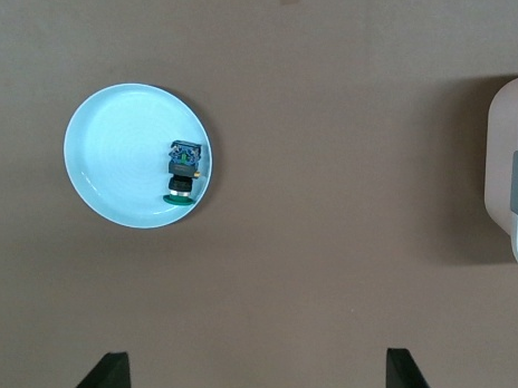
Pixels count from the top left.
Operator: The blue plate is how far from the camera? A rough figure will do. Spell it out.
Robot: five hundred forty-nine millimetres
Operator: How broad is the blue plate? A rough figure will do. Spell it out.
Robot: one hundred eighty-two millimetres
